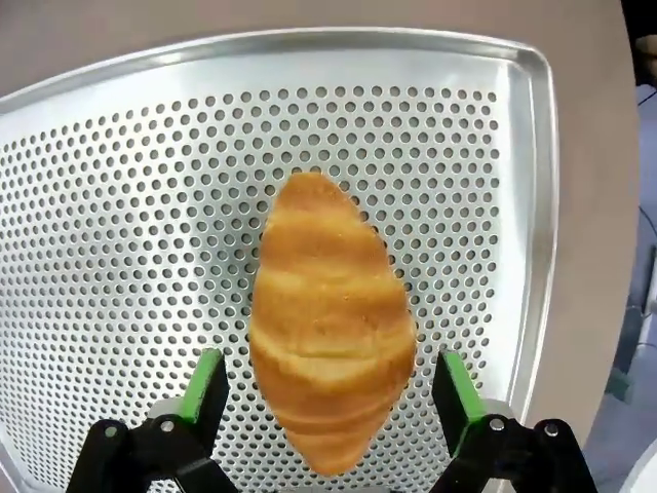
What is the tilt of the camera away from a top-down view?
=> 12 degrees
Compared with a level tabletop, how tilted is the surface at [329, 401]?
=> 13 degrees
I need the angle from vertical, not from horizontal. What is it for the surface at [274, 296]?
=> 50 degrees
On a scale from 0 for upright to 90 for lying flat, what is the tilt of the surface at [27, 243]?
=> 89 degrees
